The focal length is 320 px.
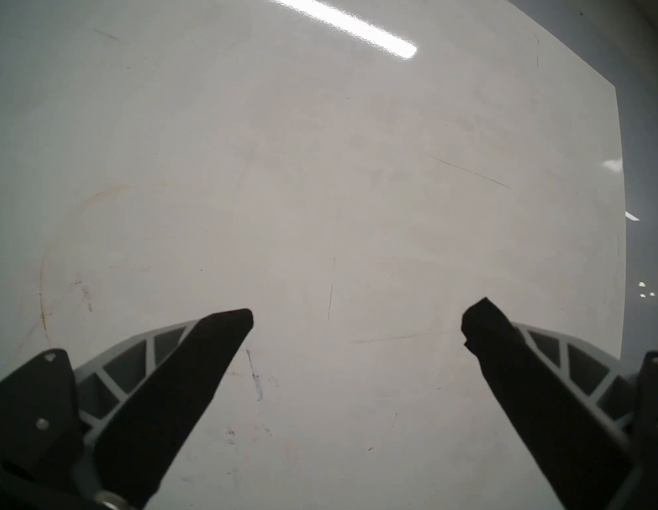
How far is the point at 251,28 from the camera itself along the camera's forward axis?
8.85 inches

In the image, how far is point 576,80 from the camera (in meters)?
0.352

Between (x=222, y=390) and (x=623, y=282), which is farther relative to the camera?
(x=623, y=282)

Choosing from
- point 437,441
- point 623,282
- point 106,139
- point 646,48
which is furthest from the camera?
point 646,48

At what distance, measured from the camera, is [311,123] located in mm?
239

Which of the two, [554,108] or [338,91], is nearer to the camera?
[338,91]

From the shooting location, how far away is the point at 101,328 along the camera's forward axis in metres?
0.195

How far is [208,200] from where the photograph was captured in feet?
0.711

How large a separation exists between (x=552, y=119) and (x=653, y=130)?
1.272 meters

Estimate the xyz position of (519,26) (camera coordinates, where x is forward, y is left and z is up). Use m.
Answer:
(0.319, -0.228, 0.275)

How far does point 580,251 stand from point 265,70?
389 millimetres

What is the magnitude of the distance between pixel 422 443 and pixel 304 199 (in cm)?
22.9

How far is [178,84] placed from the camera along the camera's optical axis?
0.210 m

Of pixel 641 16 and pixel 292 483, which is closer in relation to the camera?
pixel 292 483

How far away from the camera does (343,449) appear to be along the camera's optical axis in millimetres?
244

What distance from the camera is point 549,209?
322 millimetres

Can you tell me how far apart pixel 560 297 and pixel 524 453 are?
176 mm

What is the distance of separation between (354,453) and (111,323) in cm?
19.8

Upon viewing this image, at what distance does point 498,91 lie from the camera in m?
0.302

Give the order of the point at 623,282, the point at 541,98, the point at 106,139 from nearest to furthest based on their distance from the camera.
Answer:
1. the point at 106,139
2. the point at 541,98
3. the point at 623,282

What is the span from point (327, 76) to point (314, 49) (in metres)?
0.025

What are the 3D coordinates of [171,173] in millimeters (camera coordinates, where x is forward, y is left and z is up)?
(209, 105, 53)

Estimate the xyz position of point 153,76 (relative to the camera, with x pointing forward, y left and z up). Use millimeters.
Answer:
(204, 123, 121)
